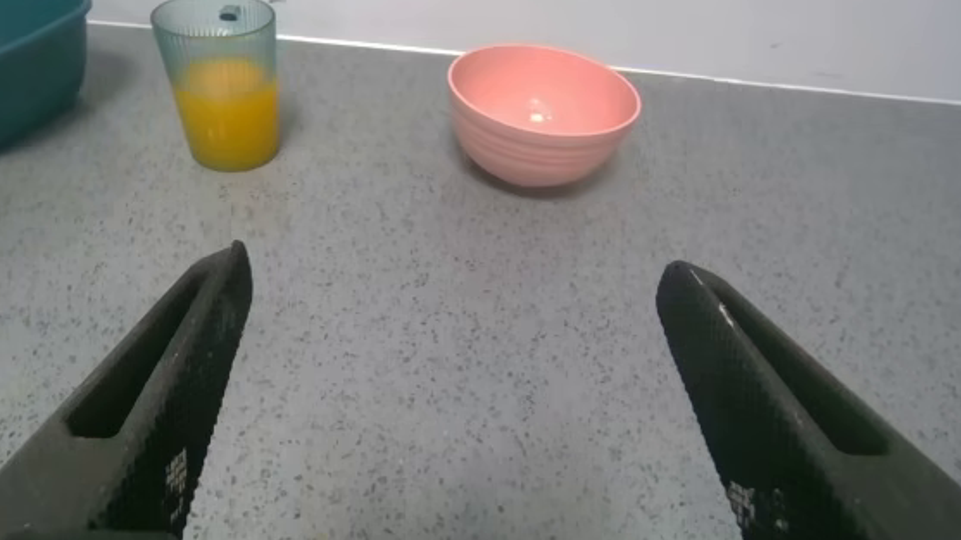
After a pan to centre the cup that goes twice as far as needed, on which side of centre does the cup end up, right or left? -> right
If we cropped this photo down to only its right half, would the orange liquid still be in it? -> no
